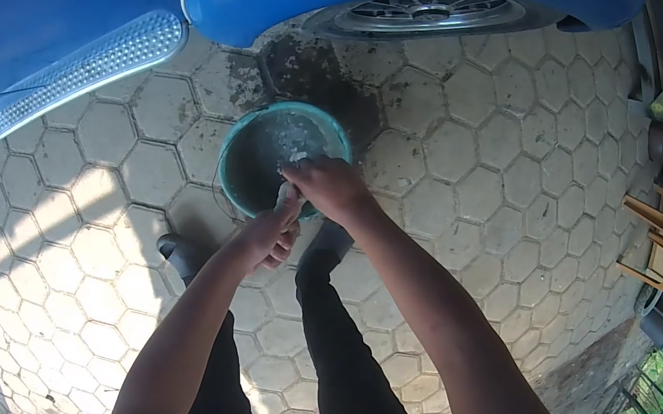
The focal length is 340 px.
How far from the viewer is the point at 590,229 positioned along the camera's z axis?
4.193 feet

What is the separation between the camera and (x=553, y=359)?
1.54 metres

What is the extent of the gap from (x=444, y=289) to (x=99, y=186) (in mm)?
977

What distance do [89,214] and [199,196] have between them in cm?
38.7

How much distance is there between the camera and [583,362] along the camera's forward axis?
1728 millimetres

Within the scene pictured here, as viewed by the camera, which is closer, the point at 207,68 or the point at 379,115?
the point at 207,68

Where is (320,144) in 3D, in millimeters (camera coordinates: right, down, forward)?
(-27, -163, 859)

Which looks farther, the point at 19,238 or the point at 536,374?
the point at 536,374

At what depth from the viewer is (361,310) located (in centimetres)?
116.5

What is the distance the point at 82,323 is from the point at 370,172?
1193 millimetres

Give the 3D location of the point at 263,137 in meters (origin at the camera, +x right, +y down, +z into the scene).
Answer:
(-0.177, -0.186, 0.859)

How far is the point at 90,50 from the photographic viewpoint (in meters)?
0.51

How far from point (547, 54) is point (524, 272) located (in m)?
0.90

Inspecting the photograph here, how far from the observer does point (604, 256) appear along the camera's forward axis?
135.3cm

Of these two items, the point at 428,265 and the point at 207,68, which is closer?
the point at 428,265

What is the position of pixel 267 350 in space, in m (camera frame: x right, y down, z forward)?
(-0.234, 0.537, 1.156)

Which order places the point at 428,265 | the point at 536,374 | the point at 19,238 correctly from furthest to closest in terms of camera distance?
1. the point at 536,374
2. the point at 19,238
3. the point at 428,265

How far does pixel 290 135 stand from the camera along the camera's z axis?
2.749 ft

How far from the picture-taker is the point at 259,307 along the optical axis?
109.2 cm

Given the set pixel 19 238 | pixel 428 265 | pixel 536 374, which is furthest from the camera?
pixel 536 374

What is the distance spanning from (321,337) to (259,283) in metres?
0.42

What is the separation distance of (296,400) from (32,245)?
1.25 metres

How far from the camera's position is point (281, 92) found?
35.37 inches
